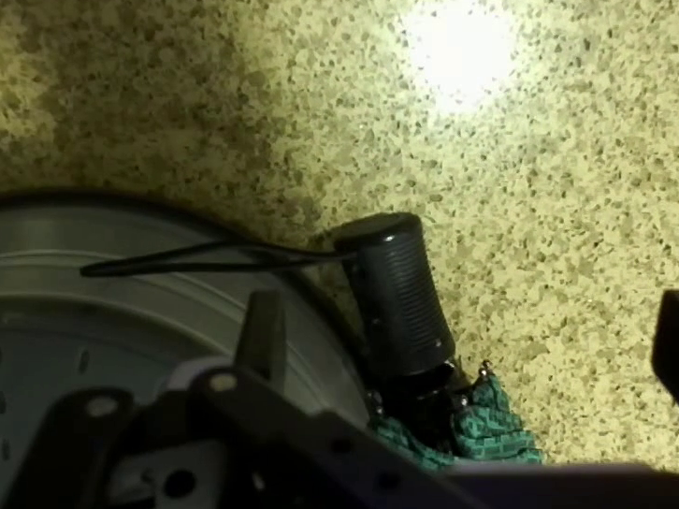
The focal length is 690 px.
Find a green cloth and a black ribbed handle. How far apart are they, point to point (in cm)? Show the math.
Green cloth: at (494, 439), depth ≈ 25.7 cm
Black ribbed handle: at (411, 341), depth ≈ 25.9 cm
Gap across the image ≈ 4.8 cm
Depth gap = 25.9 − 25.7 = 0.2 cm
Distance = √(gap across the image² + depth gap²) = √(4.8² + 0.2²) = 4.8 cm
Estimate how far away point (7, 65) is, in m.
0.262
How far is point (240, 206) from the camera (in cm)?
28.2
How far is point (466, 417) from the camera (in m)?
0.253
